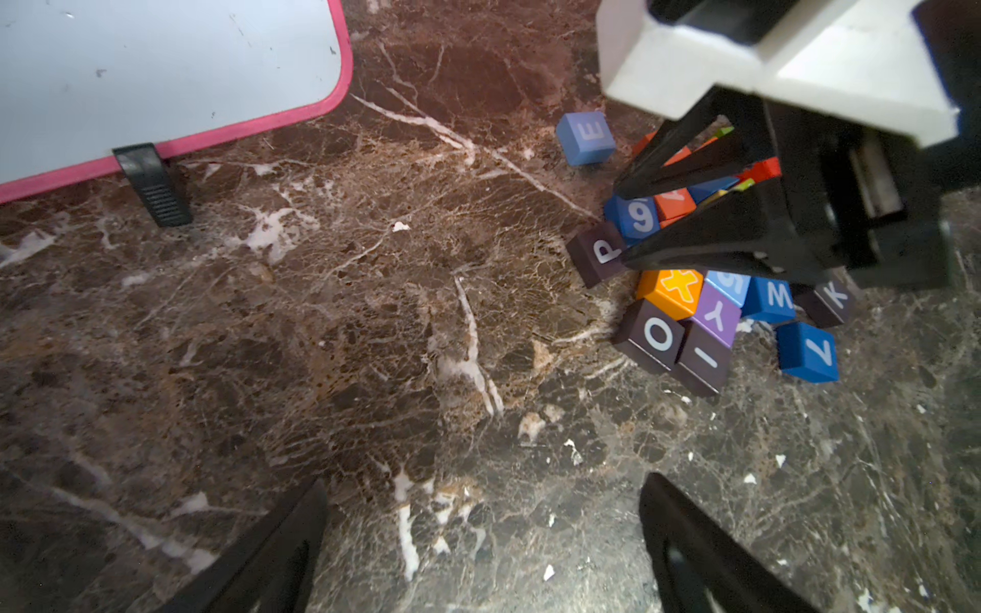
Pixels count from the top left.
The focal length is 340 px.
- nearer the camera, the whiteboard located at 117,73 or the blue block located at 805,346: whiteboard
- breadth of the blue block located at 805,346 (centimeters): 3
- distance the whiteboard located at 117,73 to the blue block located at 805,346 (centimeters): 38
